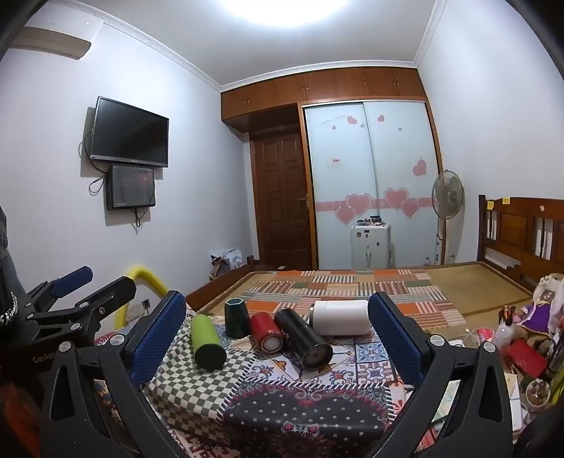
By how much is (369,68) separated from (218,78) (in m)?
1.85

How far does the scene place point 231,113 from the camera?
245.3 centimetres

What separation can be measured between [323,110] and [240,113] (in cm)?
101.9

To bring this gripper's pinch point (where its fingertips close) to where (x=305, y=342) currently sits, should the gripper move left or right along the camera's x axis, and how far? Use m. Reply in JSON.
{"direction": "right", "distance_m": 0.052}

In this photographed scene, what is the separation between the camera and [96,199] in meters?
1.00

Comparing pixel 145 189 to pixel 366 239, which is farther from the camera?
pixel 366 239

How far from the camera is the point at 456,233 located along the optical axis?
162.7 cm

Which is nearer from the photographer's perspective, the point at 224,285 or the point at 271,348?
the point at 271,348

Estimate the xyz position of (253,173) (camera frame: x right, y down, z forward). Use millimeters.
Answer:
(-341, -901, 3154)

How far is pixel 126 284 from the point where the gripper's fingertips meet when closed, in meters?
0.11

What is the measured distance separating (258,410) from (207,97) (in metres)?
2.82

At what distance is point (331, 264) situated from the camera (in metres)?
2.39

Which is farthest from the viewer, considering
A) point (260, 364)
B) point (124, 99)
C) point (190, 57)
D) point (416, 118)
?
point (416, 118)

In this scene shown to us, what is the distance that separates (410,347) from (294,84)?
2775mm

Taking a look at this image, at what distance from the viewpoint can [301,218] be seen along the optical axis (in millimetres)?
3017

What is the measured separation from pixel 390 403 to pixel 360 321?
0.21 metres

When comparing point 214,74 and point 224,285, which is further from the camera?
point 214,74

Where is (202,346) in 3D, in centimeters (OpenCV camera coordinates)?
(-14.1, 21.5, 35.9)

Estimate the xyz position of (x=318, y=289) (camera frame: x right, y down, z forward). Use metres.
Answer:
(0.246, 0.327, 1.236)

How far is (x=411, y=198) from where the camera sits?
78.32 inches

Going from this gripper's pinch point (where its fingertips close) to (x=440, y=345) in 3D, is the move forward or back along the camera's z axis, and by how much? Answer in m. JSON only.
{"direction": "back", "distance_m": 0.070}

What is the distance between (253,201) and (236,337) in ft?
9.30

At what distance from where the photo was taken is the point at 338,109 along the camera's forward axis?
209.9 centimetres

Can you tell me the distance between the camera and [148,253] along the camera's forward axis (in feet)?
4.70

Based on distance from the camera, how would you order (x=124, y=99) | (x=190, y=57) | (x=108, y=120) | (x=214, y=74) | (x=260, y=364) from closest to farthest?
(x=260, y=364), (x=108, y=120), (x=124, y=99), (x=190, y=57), (x=214, y=74)

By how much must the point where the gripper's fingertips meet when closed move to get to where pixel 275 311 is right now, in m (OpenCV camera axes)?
(-0.003, 0.343, 0.896)

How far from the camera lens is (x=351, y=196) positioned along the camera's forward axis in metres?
2.22
